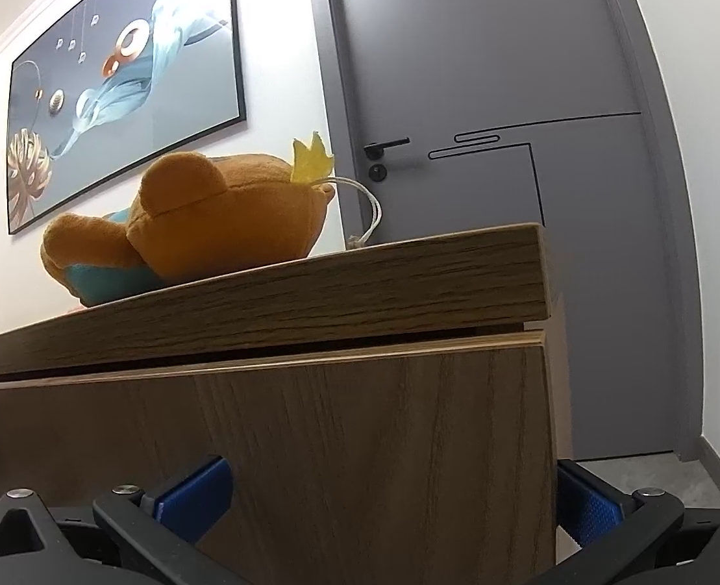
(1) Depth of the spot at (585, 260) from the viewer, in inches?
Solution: ~46.2 inches
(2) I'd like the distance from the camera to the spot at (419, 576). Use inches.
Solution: ~5.1 inches
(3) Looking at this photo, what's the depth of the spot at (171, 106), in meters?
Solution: ~1.490 meters
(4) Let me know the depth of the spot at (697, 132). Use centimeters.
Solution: ~83.9 centimeters
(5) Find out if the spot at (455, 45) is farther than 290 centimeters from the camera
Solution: no
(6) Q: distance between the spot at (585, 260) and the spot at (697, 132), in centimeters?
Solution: ~46.0 centimeters
